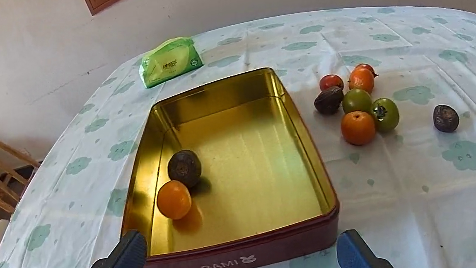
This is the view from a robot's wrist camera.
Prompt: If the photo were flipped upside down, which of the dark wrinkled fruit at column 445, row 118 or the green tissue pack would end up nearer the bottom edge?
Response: the green tissue pack

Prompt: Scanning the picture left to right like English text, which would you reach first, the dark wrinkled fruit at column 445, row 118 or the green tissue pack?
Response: the green tissue pack

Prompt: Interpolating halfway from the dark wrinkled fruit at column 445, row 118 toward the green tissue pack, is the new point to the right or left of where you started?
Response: left

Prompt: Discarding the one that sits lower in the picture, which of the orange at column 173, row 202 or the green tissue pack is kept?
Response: the green tissue pack

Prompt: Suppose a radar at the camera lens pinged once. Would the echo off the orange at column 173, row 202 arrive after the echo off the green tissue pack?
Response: no

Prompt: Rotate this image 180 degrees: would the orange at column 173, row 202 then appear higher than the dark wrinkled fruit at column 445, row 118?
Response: yes

